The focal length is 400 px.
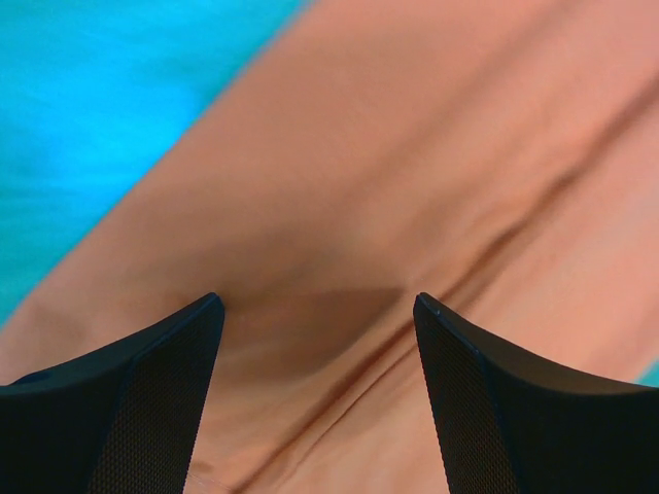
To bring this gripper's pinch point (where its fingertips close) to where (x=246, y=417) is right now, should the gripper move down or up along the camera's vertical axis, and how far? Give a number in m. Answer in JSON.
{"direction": "down", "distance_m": 0.053}

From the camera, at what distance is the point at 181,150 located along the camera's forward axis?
133mm

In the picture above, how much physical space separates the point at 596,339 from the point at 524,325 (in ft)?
0.140

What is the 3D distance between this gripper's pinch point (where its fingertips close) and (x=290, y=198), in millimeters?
37

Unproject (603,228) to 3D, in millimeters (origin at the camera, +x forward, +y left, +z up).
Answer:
(174, -118, 10)

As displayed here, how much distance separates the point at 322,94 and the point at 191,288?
8.4 cm

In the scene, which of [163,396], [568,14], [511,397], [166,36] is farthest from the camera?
[568,14]

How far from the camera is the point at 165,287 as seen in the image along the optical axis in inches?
5.75

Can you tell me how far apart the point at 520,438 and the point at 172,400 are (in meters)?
0.082

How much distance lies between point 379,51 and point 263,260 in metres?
0.083

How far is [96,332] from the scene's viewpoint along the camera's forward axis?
0.147m

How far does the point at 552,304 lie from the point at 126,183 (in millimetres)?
181

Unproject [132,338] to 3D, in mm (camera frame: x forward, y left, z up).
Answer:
(100, 50, -21)

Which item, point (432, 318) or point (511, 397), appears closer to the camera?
point (511, 397)

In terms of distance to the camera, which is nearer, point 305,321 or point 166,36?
point 166,36

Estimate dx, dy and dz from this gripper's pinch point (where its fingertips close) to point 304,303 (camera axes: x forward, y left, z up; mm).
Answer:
(8, 5, -3)

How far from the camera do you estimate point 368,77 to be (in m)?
0.137

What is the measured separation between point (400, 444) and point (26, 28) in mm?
209

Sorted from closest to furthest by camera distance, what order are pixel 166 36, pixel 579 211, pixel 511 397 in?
pixel 511 397
pixel 166 36
pixel 579 211

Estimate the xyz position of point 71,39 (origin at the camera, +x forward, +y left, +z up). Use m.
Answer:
(0.116, 0.076, 0.062)

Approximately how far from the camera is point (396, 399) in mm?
182

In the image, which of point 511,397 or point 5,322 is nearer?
point 511,397

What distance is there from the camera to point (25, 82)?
0.386ft

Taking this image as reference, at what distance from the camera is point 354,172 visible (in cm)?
14.6

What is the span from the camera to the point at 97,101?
0.123 m

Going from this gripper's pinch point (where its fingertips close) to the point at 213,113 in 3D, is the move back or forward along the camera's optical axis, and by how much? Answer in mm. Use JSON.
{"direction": "back", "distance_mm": 18}

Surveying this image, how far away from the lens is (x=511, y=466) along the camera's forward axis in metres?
0.070
